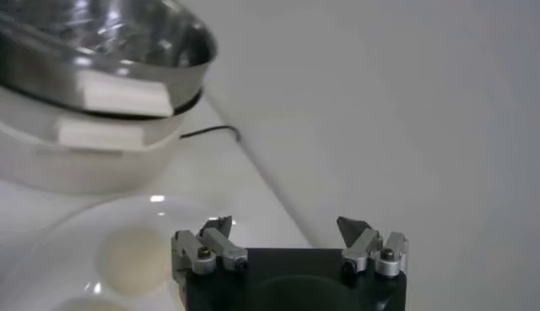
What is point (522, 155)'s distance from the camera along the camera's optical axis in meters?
0.309

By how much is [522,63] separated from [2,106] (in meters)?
0.548

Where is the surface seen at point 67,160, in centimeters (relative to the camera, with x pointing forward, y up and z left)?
(32.9, -0.2, 24.5)

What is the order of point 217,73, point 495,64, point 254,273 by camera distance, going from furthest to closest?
point 217,73, point 495,64, point 254,273

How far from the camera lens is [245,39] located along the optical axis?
62.1 cm

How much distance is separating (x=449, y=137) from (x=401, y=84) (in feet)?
0.323

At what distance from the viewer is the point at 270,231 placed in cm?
47.0

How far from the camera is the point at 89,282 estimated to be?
296 millimetres

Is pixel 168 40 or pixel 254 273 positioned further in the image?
pixel 168 40

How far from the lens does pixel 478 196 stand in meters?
0.341

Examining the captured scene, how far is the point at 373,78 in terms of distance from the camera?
430 mm

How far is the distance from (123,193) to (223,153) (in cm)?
20.6

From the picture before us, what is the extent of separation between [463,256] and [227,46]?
2.017 feet

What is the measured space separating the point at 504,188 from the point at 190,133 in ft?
1.619

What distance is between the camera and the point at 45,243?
0.287m

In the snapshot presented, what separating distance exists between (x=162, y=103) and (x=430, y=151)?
0.346 meters

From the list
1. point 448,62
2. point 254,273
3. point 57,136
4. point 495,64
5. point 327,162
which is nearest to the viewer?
point 254,273

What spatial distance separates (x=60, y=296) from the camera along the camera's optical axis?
0.275 m

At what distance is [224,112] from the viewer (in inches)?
25.74

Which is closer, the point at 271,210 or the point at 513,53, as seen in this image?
the point at 513,53

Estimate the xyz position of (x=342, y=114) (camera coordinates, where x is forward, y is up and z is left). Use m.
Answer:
(0.476, 0.075, -0.117)

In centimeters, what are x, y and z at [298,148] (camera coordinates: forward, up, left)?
(55.4, 2.1, -5.0)

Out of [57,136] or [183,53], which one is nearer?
[57,136]
